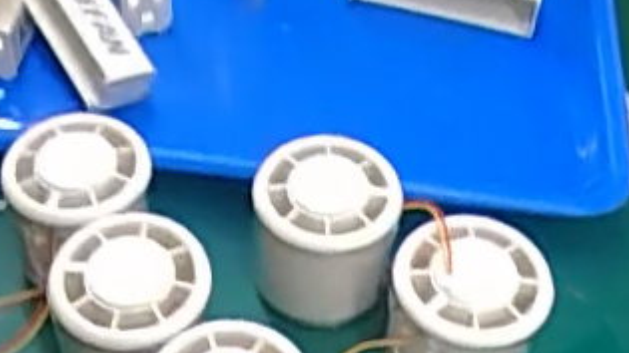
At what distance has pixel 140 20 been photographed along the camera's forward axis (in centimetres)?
56.0

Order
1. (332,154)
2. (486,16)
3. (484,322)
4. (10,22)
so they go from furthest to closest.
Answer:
(486,16)
(10,22)
(332,154)
(484,322)

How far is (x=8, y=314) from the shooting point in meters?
0.44

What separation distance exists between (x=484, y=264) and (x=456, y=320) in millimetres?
25

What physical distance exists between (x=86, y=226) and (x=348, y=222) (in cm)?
9.8

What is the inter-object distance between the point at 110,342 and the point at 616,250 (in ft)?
0.72

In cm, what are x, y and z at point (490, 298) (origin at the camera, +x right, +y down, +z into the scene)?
(6.3, 4.3, 40.1)

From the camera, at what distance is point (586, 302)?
1.543 feet

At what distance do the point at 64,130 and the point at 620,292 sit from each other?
23.8 cm

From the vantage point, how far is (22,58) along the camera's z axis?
0.54 meters

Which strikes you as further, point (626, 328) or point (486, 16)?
point (486, 16)

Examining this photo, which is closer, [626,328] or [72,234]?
[72,234]

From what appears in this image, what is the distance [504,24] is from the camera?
0.58m

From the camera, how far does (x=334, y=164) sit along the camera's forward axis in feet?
1.45

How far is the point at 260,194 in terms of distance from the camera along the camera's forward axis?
430 millimetres

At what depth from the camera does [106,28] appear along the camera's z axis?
520 millimetres

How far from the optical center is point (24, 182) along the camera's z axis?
0.43 metres

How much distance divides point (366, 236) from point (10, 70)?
222 mm

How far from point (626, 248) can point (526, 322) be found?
99 mm

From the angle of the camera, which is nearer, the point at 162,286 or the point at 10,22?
the point at 162,286

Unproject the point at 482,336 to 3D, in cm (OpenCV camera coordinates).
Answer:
(5.9, 5.6, 39.4)

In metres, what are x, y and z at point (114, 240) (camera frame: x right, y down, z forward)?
(-0.074, 0.024, 0.411)

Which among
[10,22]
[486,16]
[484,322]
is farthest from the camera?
[486,16]
